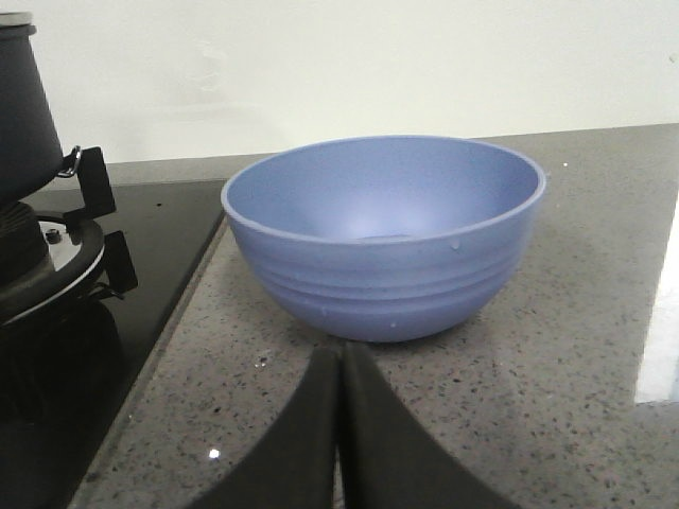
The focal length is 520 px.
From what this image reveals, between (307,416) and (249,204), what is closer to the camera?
(307,416)

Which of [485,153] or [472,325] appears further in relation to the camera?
[485,153]

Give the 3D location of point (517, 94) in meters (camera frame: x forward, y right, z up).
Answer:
(0.573, 0.190, 0.163)

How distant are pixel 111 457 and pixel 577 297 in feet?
0.760

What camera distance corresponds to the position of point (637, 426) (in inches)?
7.75

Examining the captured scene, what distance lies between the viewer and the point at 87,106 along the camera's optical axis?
556 millimetres

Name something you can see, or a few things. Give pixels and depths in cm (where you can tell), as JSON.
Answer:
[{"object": "blue bowl", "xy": [384, 235]}, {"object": "speckled worktop", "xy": [552, 371], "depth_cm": 22.7}]

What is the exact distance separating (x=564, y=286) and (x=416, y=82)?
342mm

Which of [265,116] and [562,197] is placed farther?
[265,116]

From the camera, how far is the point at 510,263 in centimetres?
21.7

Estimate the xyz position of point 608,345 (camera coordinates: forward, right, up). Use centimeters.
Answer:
(24.1, 12.2, -4.7)

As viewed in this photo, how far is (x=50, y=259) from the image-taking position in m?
0.337

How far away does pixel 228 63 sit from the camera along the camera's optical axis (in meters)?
0.544

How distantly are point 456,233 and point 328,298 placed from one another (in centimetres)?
5.7

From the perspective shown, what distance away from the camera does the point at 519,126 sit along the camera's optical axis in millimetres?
588

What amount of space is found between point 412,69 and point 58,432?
0.473 metres

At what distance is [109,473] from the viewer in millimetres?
193

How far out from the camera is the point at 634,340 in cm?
24.2
